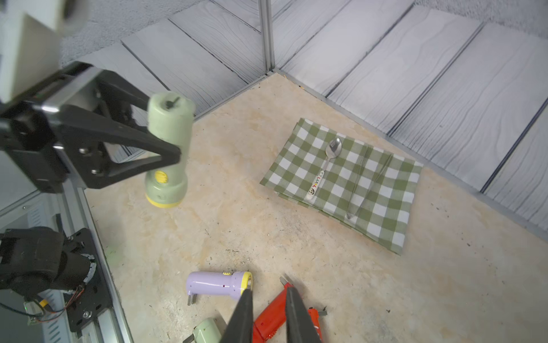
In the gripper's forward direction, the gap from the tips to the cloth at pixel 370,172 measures 0.354 m.
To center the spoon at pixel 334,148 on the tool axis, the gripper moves 0.154 m to the right and 0.054 m down.
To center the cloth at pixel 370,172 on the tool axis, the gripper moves 0.231 m to the right and 0.094 m down.
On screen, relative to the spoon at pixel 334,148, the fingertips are lower.
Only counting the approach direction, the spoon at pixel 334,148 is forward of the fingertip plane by 0.400 m.
